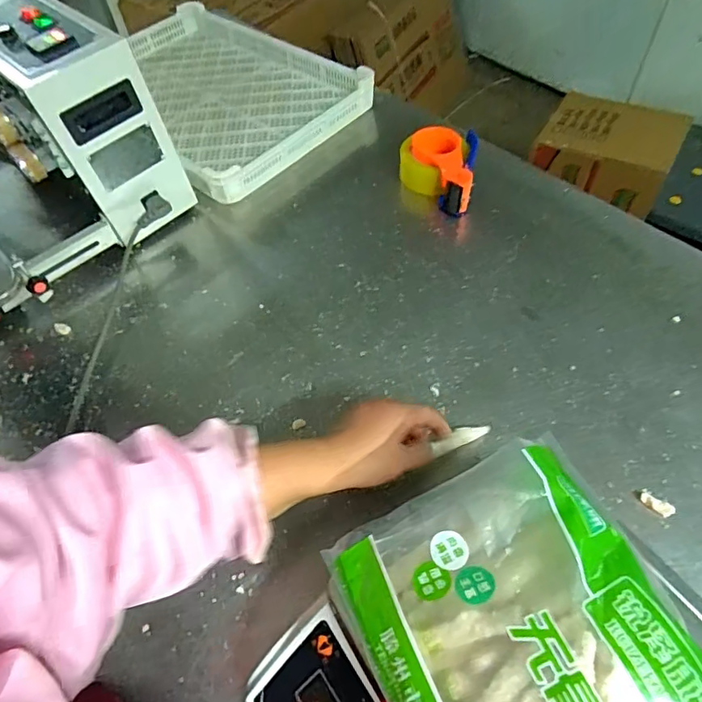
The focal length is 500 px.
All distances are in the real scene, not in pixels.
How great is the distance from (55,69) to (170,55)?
2.152ft

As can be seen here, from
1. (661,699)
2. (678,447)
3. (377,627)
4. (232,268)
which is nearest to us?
(661,699)

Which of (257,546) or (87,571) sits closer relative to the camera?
(87,571)

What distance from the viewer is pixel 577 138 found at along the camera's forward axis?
60.19 inches

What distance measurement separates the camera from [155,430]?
399 mm

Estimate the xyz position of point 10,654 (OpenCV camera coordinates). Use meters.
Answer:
(-0.166, 0.148, 0.245)

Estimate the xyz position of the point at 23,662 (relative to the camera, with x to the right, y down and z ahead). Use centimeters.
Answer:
(-16.1, 15.3, 24.7)

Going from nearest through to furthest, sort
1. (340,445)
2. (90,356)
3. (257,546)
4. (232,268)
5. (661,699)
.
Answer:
(661,699)
(257,546)
(340,445)
(90,356)
(232,268)

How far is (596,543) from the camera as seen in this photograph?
1.125 feet

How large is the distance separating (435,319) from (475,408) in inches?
5.48

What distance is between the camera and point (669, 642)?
30.3 cm

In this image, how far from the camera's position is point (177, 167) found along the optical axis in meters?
0.797

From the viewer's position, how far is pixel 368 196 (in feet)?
2.784

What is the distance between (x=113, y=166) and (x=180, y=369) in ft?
1.018

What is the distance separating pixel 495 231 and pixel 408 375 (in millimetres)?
294

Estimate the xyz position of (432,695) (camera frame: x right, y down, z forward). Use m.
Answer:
(0.050, 0.211, 0.308)

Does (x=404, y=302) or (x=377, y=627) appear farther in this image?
(x=404, y=302)

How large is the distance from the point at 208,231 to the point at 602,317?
620 mm

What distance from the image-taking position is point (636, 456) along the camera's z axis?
1.849 ft

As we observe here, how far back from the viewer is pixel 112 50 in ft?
2.065

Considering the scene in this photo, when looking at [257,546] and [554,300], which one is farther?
[554,300]

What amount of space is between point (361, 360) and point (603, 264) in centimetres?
38.3

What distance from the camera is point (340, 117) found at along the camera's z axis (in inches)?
37.55
